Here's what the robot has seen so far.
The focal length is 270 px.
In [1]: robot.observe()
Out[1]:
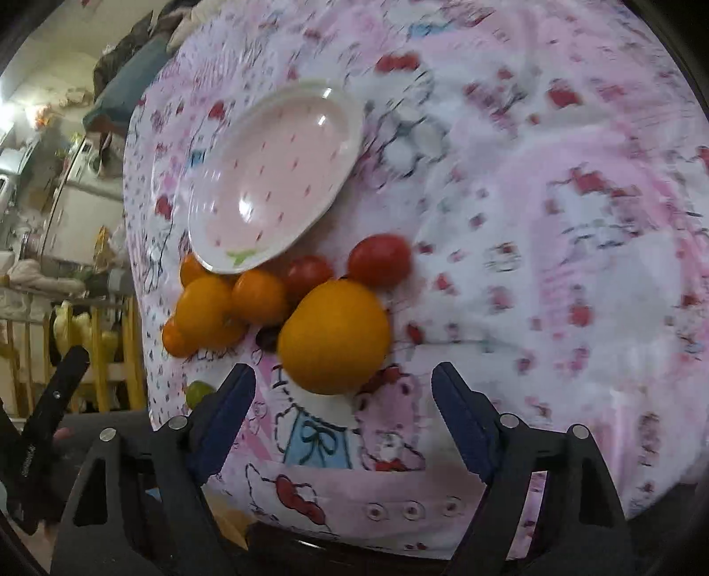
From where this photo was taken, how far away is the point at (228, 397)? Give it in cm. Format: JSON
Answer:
{"estimate_cm": 8.6}
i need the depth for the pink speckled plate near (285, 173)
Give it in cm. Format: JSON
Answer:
{"estimate_cm": 22.4}
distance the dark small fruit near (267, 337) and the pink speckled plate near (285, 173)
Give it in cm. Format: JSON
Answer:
{"estimate_cm": 14.2}
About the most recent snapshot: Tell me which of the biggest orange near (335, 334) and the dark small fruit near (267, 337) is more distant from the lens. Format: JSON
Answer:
{"estimate": "dark small fruit"}
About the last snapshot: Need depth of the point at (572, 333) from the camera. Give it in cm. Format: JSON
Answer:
{"estimate_cm": 9.6}
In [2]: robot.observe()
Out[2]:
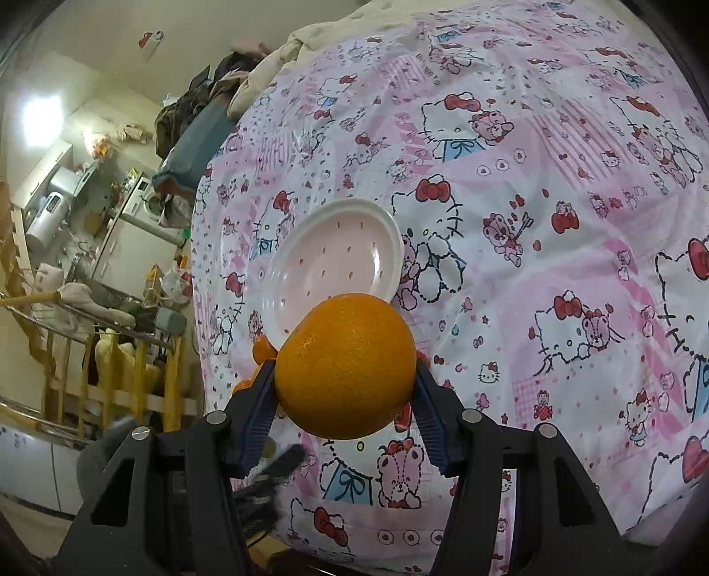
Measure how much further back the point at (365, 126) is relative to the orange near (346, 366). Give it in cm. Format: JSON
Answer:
{"estimate_cm": 26.9}
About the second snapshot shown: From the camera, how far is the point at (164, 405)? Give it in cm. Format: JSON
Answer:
{"estimate_cm": 125.8}
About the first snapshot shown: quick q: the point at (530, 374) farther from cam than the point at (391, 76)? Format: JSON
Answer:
{"estimate": false}
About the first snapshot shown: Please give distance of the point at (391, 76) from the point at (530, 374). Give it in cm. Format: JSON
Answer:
{"estimate_cm": 22.8}
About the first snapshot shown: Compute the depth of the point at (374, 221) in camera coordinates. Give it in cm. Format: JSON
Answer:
{"estimate_cm": 17.2}
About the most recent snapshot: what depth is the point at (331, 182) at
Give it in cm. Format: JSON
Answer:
{"estimate_cm": 36.8}
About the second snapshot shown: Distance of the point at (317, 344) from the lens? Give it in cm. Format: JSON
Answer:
{"estimate_cm": 9.5}
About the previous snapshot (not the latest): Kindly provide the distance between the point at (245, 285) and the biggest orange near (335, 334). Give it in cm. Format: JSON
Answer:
{"estimate_cm": 8.8}
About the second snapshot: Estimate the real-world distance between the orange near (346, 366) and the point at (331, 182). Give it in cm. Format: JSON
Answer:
{"estimate_cm": 33.5}
